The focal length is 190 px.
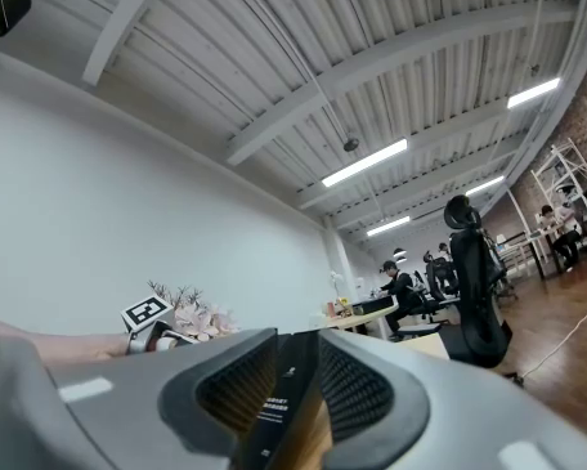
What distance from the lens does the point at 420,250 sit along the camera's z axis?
4.510 metres

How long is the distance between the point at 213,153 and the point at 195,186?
1.627ft

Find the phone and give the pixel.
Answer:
(276, 403)

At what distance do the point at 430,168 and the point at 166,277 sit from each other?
4.882 metres

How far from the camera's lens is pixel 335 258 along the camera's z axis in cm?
404.2

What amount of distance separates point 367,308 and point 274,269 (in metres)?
1.455

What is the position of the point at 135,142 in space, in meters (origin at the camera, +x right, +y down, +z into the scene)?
(-1.403, -0.820, 1.359)

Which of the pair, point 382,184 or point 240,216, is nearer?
point 240,216

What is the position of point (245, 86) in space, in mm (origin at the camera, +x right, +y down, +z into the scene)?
(-502, -1515, 1680)

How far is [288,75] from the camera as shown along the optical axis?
1.651 metres

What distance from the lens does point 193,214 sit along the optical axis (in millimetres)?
1714

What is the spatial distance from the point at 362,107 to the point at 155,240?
268.2 cm

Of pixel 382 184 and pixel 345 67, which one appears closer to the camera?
pixel 345 67

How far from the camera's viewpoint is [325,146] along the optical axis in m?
2.689

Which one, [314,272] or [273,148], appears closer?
[273,148]

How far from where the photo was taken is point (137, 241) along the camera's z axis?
1201 mm

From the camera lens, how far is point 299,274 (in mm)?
2895

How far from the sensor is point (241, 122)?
2.084 m
